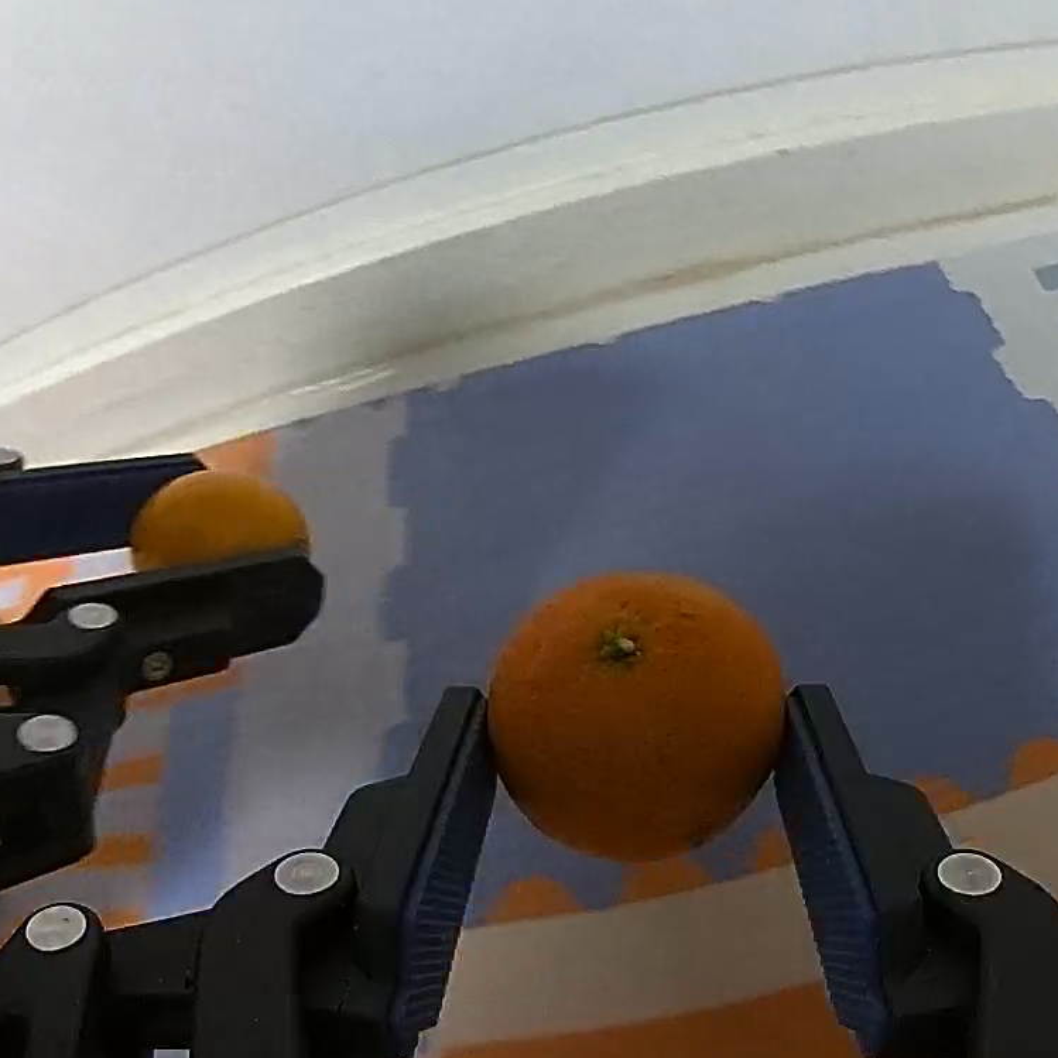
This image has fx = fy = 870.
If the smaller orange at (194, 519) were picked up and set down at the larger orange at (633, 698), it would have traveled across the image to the right.
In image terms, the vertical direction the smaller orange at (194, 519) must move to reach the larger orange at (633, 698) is down.
